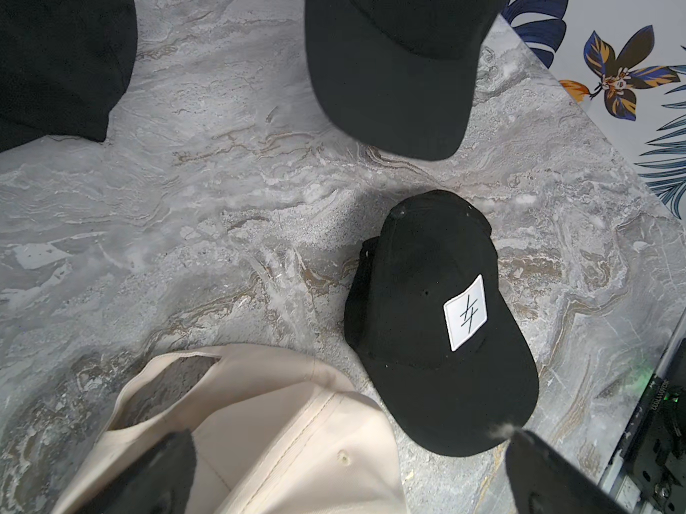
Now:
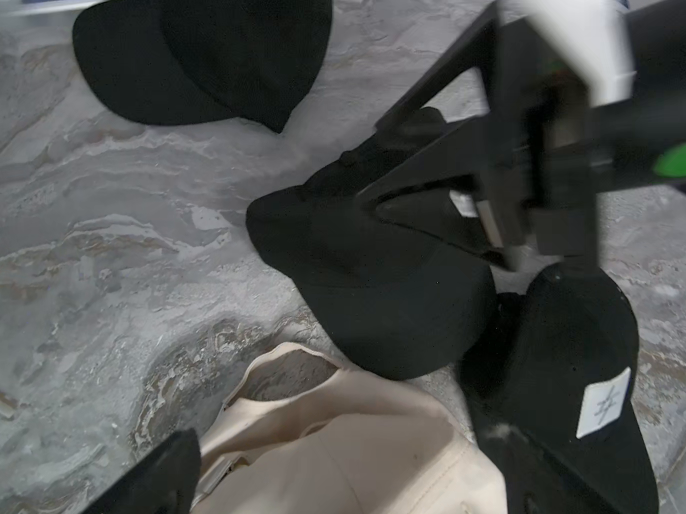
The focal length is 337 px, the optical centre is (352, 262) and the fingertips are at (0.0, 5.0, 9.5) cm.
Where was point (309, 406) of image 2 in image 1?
[189, 412]
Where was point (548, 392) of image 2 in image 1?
[410, 320]
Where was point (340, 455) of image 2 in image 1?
[213, 450]
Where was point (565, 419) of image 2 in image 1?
[435, 338]
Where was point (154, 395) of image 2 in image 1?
[14, 462]
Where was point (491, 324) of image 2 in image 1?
[358, 273]
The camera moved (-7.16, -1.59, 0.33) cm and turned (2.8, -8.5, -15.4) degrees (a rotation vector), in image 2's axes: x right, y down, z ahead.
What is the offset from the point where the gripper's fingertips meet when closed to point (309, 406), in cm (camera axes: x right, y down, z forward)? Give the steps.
In image 1: (189, 412)
Lens distortion: small
With the camera's turn undone = (189, 412) rotated by (-2.8, 8.5, 15.4) degrees = (210, 381)
Disparity in x = 210 - 309 = -99 px
Pixels from centre = 210 - 352 = -142 px
Depth = (focal length · move right - pixels from centre · move ahead) / disparity = (337 · (-7.16) - (-142) · 0.33) / (-99) = (-2412.92 - (-46.86)) / (-99) = -2366.06 / (-99) = 23.9 cm
Right of the camera ≈ -3.1 cm
Down from the camera ≈ 9.6 cm
From the fingertips = (right, down, depth) - fingertips = (-3.1, 9.6, 23.9) - (0.0, 5.0, 9.5) = (-3.1, 4.6, 14.4) cm
Between the fingers? no
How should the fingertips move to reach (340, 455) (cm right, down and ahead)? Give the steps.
In image 1: (213, 450)
Lens distortion: small
With the camera's turn undone = (213, 450) rotated by (-2.8, 8.5, 15.4) degrees = (221, 424)
Disparity in x = 221 - 340 = -119 px
Pixels from centre = 221 - 352 = -131 px
Depth = (focal length · move right - pixels from centre · move ahead) / disparity = (337 · (-7.16) - (-131) · 0.33) / (-119) = (-2412.92 - (-43.23)) / (-119) = -2369.69 / (-119) = 19.9 cm
Right of the camera ≈ -0.7 cm
Down from the camera ≈ 10.7 cm
From the fingertips = (right, down, depth) - fingertips = (-0.7, 10.7, 19.9) - (0.0, 5.0, 9.5) = (-0.7, 5.7, 10.4) cm
Between the fingers? no
